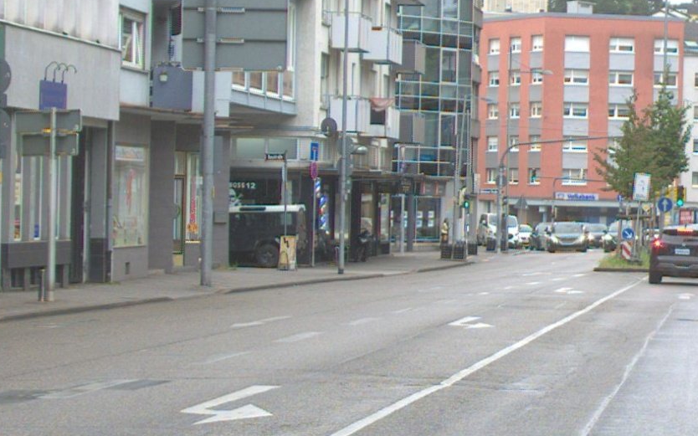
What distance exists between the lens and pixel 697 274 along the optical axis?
76.4 metres

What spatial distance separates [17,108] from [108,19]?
14.0 m

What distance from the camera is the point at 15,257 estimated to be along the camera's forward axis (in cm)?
5455

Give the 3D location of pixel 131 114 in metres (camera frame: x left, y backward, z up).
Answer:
(4.77, -63.45, 2.26)

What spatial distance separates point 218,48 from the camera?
221 ft

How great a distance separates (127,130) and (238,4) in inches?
181

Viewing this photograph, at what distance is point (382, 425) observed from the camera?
2166 centimetres

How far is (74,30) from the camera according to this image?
5915cm

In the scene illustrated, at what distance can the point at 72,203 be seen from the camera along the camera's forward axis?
2329 inches

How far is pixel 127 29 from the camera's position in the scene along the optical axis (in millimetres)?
63745

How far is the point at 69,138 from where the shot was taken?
53.5m

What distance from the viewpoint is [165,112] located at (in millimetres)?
67680

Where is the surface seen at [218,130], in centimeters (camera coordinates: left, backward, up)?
(342, -7553, 225)

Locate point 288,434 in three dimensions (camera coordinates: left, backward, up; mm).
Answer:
(429, -20387, -1530)
